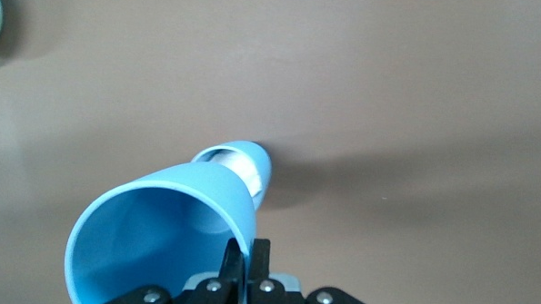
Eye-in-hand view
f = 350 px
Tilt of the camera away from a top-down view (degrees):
14
